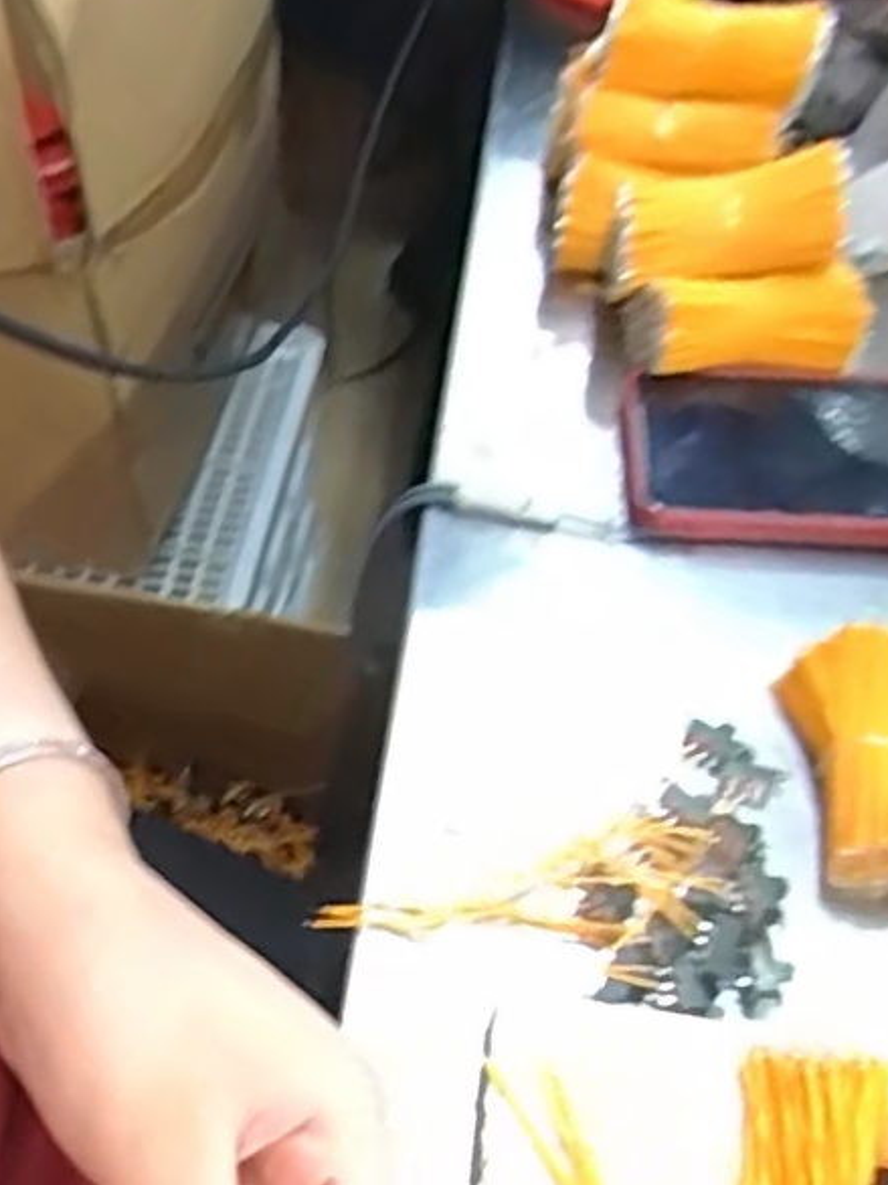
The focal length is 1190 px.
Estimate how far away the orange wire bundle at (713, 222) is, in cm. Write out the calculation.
Edge pixels: (611, 238), (846, 205)
Real size ≈ 8.9 cm
Size in pixels = √((846 − 611)² + (238 − 205)²) = 237 px
Depth = focal length × real size / size in pixels = 1190 × 8.9 / 237 = 44.7 cm
